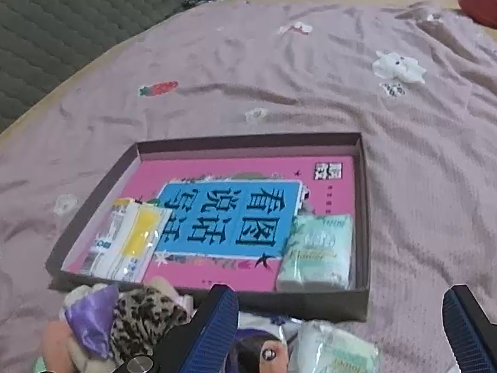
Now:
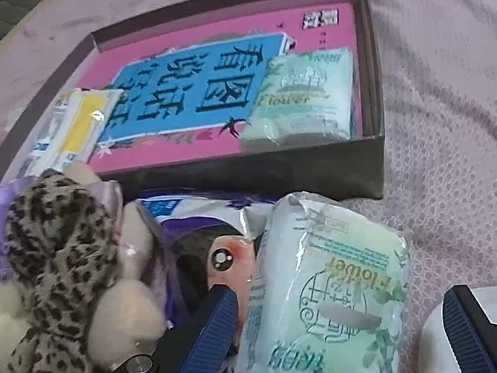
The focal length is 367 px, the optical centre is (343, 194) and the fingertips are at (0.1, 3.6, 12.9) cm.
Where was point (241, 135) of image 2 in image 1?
[276, 275]
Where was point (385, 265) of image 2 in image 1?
[365, 363]
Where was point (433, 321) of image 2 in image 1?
out of view
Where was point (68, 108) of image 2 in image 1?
[125, 216]
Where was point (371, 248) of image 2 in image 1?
[357, 354]
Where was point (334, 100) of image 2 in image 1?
[339, 259]
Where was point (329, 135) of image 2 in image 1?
[336, 284]
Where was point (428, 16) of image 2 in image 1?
[410, 176]
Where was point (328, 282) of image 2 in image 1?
[333, 371]
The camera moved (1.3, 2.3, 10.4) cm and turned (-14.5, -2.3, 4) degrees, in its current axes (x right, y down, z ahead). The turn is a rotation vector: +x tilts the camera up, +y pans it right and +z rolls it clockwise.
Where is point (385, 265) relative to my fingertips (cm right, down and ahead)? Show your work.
Same point in image 1: (365, 363)
Lens distortion: too large to triangulate
Depth by eye ≈ 13.5 cm
Right of the camera = (x - centre x) · depth / focal length = (385 - 343) · 13.5 / 367 = 1.5 cm
Down from the camera = (y - centre y) · depth / focal length = (265 - 194) · 13.5 / 367 = 2.6 cm
From the fingertips = (right, down, depth) - fingertips = (1.5, 2.6, 13.5) - (0.1, 3.6, 12.9) = (1.4, -1.0, 0.6) cm
Between the fingers? maybe
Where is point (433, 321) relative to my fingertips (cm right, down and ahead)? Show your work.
Same point in image 1: out of view, so can't triangulate
Depth by eye ≈ 14.0 cm
Right of the camera ≈ 3.7 cm
Down from the camera ≈ 5.2 cm
From the fingertips = (right, down, depth) - fingertips = (3.7, 5.2, 14.0) - (0.1, 3.6, 12.9) = (3.6, 1.6, 1.1) cm
Between the fingers? maybe
